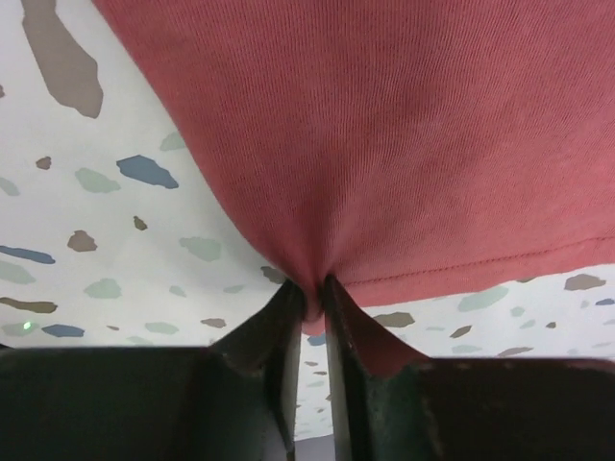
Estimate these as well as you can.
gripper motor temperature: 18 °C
**Question:** Of point (291,14) and point (353,154), is the latter farther from the camera?
**Answer:** Yes.

**Question:** In the actual world, the pink hem at pixel (461,274) is how far from point (41,176)?
**Answer:** 0.144 metres.

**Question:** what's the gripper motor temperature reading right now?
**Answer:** 18 °C

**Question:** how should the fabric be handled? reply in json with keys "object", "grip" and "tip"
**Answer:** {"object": "reddish cloth", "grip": "gentle pinch at the edge", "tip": "move slowly so it doesn't slip or bunch up"}

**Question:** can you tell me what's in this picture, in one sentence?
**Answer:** a dark two-fingered gripper is pinching a reddish-pink cloth over a white surface patterned with grey, brown and bluish speckles.

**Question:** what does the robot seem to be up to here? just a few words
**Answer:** gripping a cloth by its corner

**Question:** Need depth of point (549,222) from the camera.
**Answer:** 0.129 metres.

**Question:** Looking at this photo, would you say point (420,200) is nearer to the camera than the pink hem at pixel (461,274)?
**Answer:** Yes.

